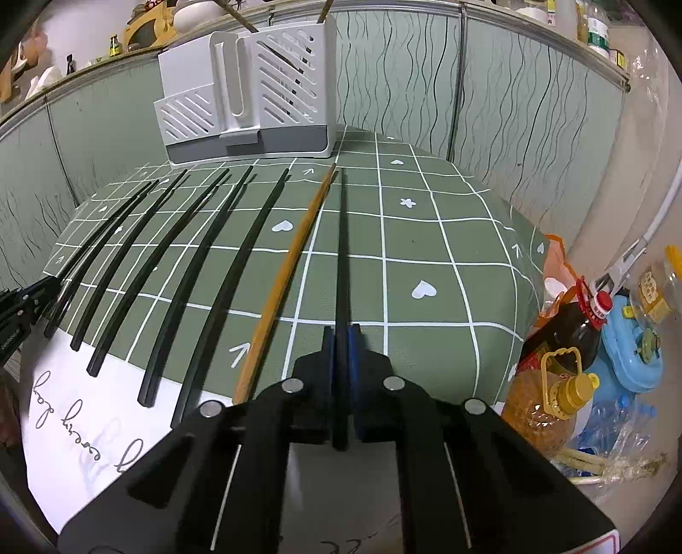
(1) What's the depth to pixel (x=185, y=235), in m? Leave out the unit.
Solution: 0.186
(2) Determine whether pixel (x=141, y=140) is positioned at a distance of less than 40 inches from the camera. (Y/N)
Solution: Y
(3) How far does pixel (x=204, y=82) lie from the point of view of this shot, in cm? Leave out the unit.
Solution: 22.7
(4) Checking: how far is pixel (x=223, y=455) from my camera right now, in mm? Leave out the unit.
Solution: 55
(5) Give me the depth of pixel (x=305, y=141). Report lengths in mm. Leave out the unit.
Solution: 275
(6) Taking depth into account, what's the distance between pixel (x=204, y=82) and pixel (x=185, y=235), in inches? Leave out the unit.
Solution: 8.4
